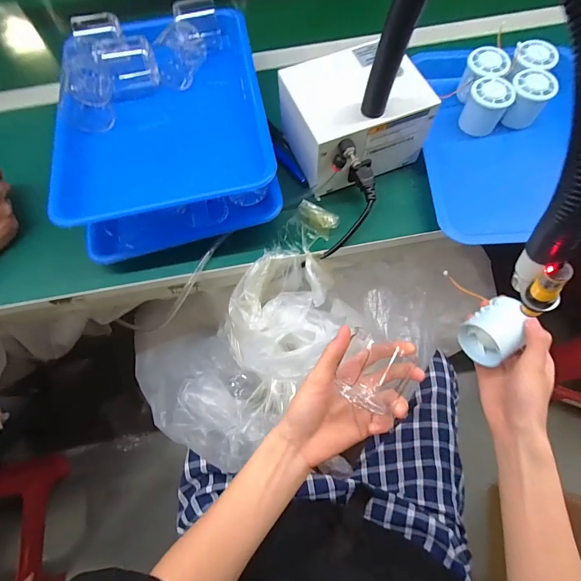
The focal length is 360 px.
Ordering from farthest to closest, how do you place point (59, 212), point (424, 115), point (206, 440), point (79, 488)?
point (79, 488), point (206, 440), point (424, 115), point (59, 212)

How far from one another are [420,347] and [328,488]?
0.254 metres

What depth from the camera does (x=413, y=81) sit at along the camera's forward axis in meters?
0.434

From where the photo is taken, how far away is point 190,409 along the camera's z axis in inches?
19.84

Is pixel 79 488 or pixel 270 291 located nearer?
pixel 270 291

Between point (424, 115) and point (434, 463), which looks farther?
point (434, 463)

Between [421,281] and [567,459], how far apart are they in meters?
0.897

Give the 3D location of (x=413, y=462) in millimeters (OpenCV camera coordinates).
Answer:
(187, 263, 555)

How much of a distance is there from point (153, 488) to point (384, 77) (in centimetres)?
118.5

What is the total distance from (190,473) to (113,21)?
2.072 ft

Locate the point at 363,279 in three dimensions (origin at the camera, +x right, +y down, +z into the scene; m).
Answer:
(0.121, -0.017, 0.602)

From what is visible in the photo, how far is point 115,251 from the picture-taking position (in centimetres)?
46.9

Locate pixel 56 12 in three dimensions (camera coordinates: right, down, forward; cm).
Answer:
(-56.4, -67.0, 87.7)

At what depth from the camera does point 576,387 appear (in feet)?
3.703

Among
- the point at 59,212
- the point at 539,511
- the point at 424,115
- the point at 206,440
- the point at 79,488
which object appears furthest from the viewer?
the point at 79,488

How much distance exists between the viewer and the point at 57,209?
0.392 meters

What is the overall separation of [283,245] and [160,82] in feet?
0.910

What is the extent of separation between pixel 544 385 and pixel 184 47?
580mm

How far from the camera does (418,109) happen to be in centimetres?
42.5

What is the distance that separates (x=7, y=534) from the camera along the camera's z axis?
965 millimetres

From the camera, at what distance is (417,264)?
24.01 inches

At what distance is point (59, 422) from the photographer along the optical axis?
3.593 feet
